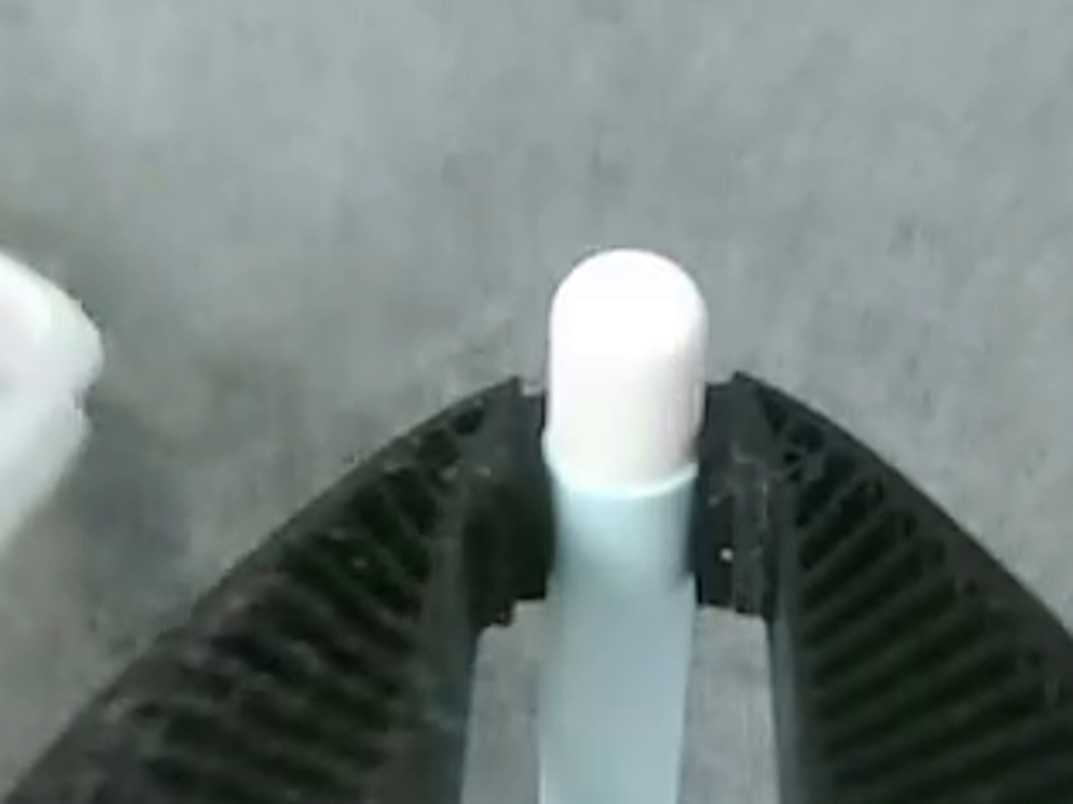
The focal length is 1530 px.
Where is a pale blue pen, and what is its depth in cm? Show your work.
Pixel: (614, 625)
Opposite edges: (543, 655), (690, 656)
Span in the image = sqrt((690 - 543)^2 + (656 - 655)^2) = 147 px
Physical span ≈ 1.3 cm
Depth = focal length * physical span / span in the image = 1530 * 1.3 / 147 = 13.5 cm
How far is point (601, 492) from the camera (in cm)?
12.8
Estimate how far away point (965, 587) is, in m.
0.108
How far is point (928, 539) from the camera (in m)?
0.112
